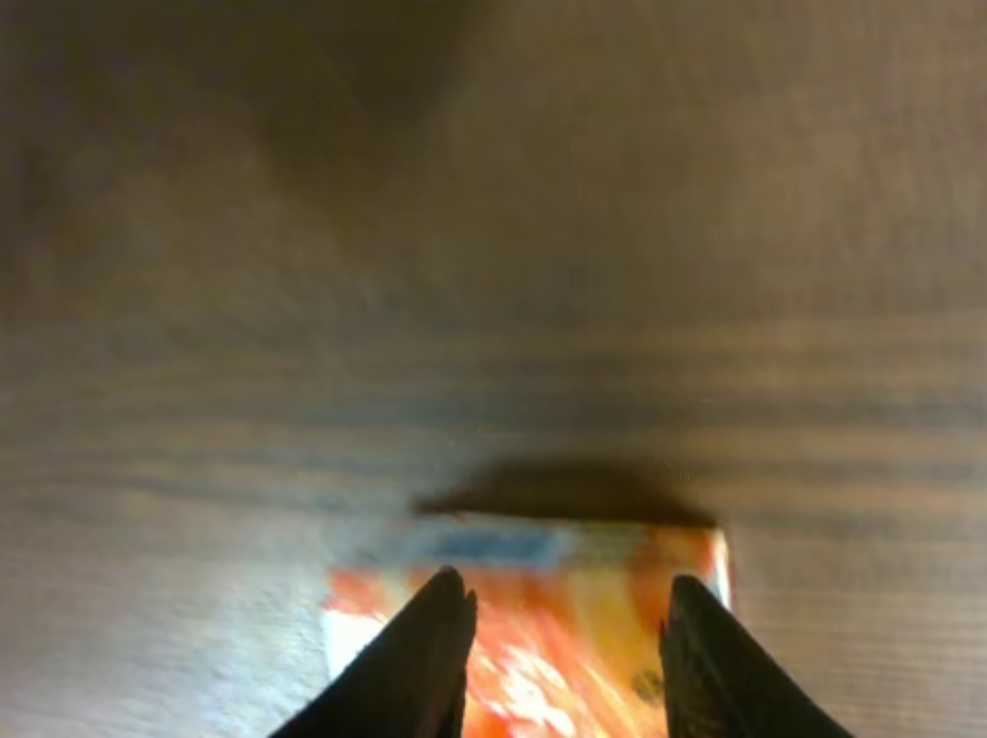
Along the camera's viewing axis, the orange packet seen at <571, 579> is 4.4 inches out.
